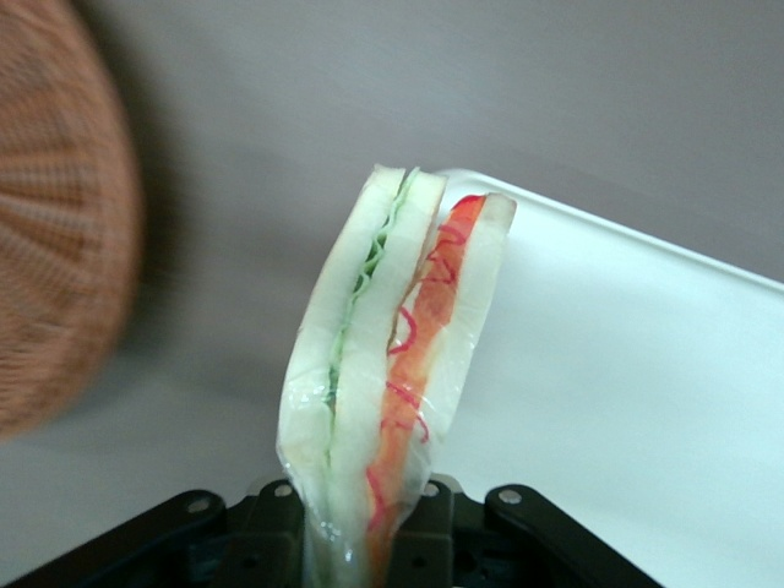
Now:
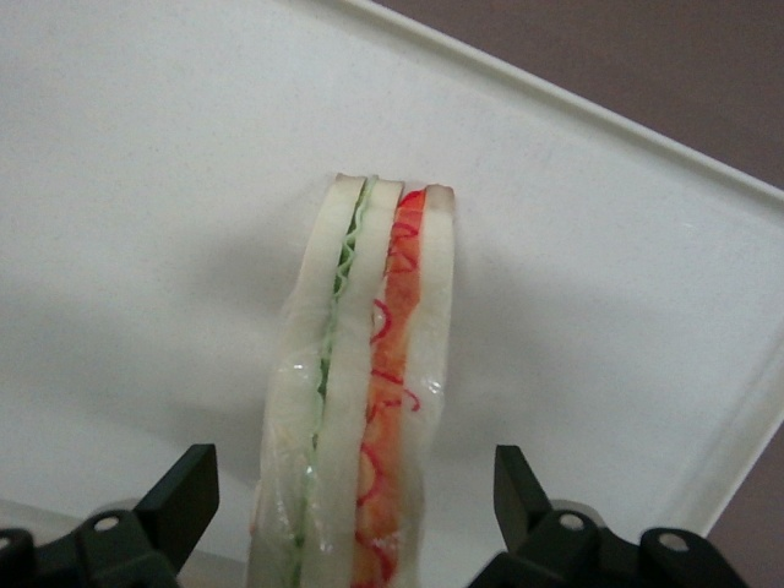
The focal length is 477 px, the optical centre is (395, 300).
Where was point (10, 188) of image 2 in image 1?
hidden
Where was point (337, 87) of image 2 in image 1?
[645, 288]
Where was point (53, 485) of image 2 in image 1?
hidden
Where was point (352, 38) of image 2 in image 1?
[659, 259]
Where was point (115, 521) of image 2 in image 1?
on the gripper
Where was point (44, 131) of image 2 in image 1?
hidden
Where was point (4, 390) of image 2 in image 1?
hidden
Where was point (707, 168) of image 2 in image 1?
out of view
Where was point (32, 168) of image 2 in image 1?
hidden
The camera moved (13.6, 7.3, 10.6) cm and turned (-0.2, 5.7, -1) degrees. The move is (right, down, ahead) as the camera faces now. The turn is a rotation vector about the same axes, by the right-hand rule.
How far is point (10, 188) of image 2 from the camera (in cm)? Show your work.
Same point in image 1: hidden, so can't triangulate
Depth ≈ 17.8 cm
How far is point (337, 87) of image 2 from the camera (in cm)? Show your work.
Same point in image 1: (645, 288)
Lens distortion: small
Without the rotation = (645, 288) rotated by (0.2, -5.7, 1) degrees = (588, 291)
Disparity in x = 588 - 337 = 251 px
Pixels from centre = 588 - 395 = 193 px
Depth = (focal length · move right - pixels from centre · move ahead) / disparity = (477 · 13.6 - 193 · 10.6) / 251 = (6487.2 - 2045.8) / 251 = 4441.4 / 251 = 17.7 cm
